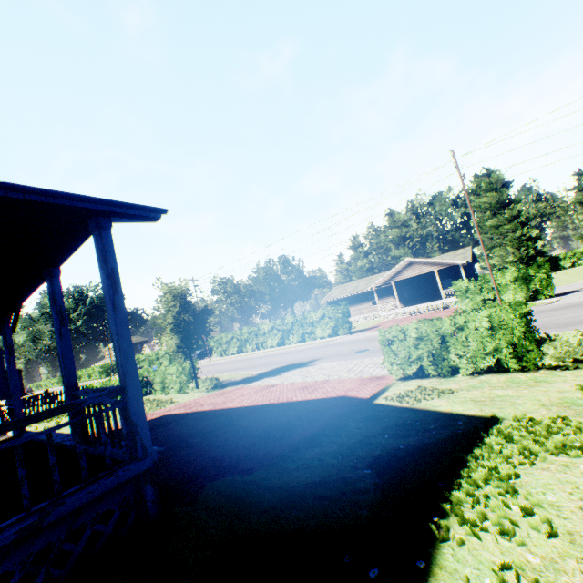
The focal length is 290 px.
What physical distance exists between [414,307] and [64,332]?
113 ft

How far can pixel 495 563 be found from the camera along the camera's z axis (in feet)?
7.13

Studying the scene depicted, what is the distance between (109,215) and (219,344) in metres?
39.4

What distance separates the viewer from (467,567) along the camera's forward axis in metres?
2.19

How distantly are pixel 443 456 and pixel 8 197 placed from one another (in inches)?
241

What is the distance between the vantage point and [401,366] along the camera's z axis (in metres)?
9.70

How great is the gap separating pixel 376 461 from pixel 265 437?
9.36 feet

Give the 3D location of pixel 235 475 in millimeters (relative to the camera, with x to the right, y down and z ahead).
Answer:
(-908, 2974, 4723)

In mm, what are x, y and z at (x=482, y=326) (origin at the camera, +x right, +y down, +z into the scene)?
(5427, 997, 8289)

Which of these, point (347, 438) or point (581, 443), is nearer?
point (581, 443)

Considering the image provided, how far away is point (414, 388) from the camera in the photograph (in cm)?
854

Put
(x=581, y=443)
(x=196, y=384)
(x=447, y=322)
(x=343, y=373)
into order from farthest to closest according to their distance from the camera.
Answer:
(x=196, y=384) > (x=343, y=373) > (x=447, y=322) > (x=581, y=443)

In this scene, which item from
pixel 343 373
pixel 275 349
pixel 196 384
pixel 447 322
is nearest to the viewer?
pixel 447 322

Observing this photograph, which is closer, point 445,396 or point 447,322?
point 445,396

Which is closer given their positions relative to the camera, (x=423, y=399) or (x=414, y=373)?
(x=423, y=399)

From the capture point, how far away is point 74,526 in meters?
3.26

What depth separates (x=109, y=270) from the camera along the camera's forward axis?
4148 mm

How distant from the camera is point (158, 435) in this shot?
8.38 metres

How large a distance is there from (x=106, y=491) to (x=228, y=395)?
10.5 m

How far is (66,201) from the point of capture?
3.48 meters

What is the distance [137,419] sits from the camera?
3945 mm

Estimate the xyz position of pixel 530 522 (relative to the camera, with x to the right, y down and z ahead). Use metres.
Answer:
(1.91, 1.85, 2.33)

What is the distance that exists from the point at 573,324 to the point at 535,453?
474 inches
